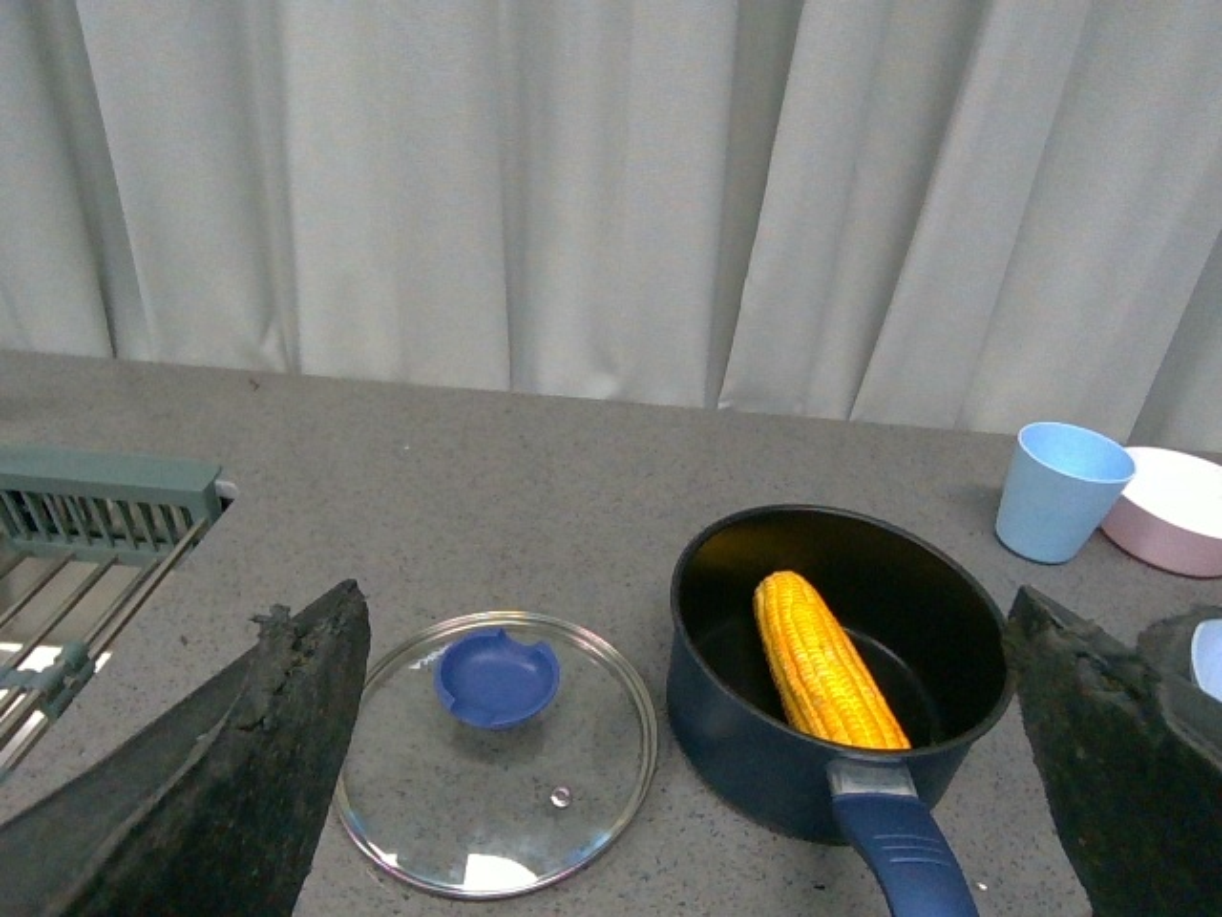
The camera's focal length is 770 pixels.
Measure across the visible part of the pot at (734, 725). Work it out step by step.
Real size ~ 17.9 cm
Opposite edges: (833, 844), (847, 511)
Apparent size = sqrt((847 - 833)**2 + (844 - 511)**2) = 333 px
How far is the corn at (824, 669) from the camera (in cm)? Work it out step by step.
Real size ~ 4.5 cm
Opposite edges: (780, 695), (856, 651)
Apparent size = sqrt((856 - 780)**2 + (695 - 651)**2) = 88 px
Distance = focal length * real size / apparent size = 770 * 4.5 / 88 = 39.4 cm
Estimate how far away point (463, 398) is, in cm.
71.2
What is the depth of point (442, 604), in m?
0.488
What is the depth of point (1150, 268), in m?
0.618
